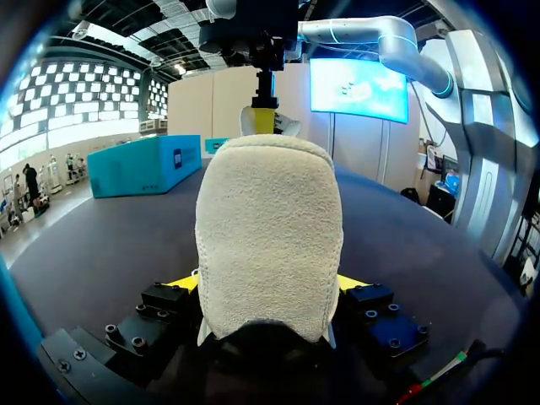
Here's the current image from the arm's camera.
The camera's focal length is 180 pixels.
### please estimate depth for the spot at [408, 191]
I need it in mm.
1941 mm

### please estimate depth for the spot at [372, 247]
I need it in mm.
199 mm

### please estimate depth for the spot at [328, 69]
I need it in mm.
1378 mm

